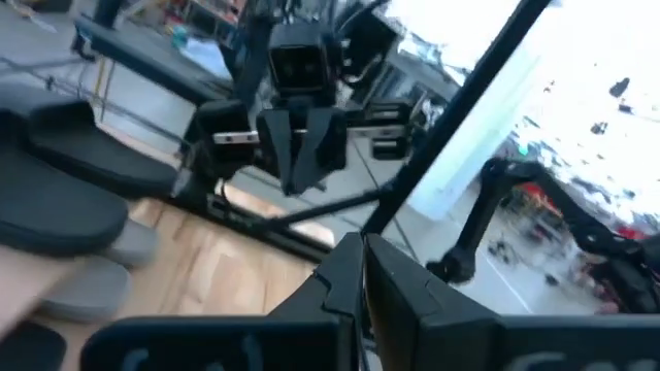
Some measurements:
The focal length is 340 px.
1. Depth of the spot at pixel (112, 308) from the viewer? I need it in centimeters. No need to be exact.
Its depth is about 42 centimeters.
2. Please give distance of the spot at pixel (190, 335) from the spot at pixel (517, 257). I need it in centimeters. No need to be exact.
Looks like 447 centimeters.
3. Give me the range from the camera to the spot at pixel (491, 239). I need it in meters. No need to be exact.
It's roughly 3.86 meters from the lens.
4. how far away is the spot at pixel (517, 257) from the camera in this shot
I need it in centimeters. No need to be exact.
Somewhere near 387 centimeters.
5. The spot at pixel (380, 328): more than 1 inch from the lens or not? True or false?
True.
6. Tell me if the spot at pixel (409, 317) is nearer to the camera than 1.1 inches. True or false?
False.
